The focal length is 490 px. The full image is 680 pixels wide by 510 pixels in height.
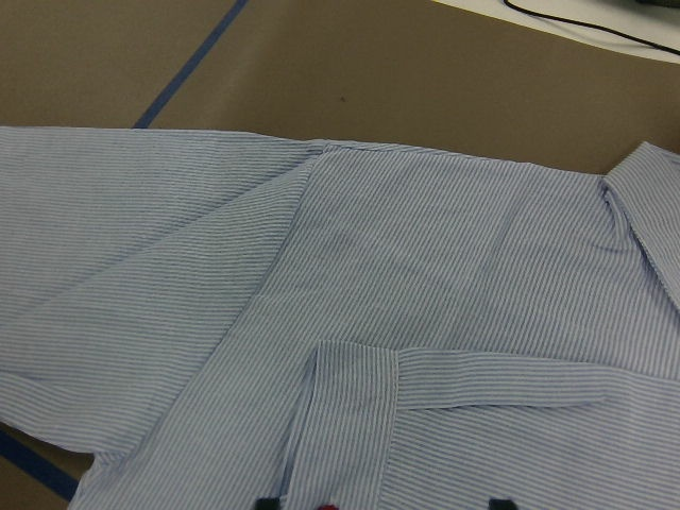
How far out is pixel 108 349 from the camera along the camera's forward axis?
27.6 centimetres

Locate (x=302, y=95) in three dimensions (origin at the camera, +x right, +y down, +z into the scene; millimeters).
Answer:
(-28, -113, 350)

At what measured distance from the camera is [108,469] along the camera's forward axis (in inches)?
9.70

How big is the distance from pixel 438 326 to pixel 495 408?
5.0 centimetres

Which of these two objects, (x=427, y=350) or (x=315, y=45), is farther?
(x=315, y=45)

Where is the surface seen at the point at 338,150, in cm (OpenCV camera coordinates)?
(-0.2, -6.8, 32.5)

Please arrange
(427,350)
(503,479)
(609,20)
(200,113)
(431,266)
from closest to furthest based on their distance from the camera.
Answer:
(503,479) → (427,350) → (431,266) → (200,113) → (609,20)

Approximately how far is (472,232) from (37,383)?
26.1 centimetres

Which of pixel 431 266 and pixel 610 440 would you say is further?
pixel 431 266

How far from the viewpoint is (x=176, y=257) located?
0.976 ft

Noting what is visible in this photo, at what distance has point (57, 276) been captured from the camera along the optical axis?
297 mm

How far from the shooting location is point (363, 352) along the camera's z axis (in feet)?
0.873

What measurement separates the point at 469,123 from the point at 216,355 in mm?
219

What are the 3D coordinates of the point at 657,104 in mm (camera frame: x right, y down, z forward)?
(211, -99, 327)

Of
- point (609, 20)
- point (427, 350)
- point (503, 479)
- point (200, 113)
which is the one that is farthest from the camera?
point (609, 20)

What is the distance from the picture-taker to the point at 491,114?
0.333 m

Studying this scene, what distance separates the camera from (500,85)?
342mm

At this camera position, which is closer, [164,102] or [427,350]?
[427,350]

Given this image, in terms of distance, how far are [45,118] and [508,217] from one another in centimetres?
32.9

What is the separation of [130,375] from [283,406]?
86 millimetres

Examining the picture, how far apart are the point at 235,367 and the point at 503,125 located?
0.752 ft

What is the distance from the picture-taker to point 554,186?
0.993ft

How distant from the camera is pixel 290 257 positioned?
295 mm
